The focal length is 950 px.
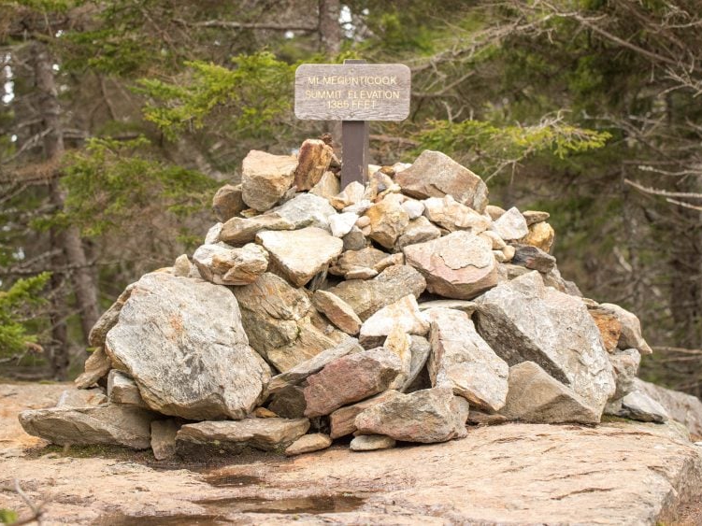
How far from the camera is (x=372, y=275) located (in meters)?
8.68

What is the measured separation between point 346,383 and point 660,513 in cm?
268

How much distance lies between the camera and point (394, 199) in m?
9.15

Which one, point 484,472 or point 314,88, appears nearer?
point 484,472

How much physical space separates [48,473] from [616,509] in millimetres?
4058

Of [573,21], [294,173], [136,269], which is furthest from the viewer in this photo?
[136,269]

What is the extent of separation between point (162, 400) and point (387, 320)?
2.04 meters

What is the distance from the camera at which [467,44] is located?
1301 centimetres

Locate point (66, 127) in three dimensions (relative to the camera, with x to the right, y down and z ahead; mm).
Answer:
(-5864, -2797, 19400)

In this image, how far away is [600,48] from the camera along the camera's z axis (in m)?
13.6

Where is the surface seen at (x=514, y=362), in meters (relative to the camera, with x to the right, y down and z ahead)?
(1.41, 0.86, 8.21)

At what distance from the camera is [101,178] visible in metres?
12.7

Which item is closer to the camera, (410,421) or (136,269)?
(410,421)

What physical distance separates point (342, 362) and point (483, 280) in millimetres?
1744

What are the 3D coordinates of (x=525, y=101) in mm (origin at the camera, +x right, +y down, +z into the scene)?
(3132, -2900, 17046)

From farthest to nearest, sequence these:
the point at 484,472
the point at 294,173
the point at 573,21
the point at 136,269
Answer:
the point at 136,269 → the point at 573,21 → the point at 294,173 → the point at 484,472

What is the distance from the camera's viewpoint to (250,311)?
325 inches

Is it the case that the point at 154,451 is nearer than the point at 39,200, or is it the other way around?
the point at 154,451

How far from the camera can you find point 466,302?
8.58 meters

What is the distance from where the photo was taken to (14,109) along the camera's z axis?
1910 cm

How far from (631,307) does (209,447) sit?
11807mm

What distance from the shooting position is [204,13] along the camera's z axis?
47.4 feet

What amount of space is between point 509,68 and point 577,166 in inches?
73.0
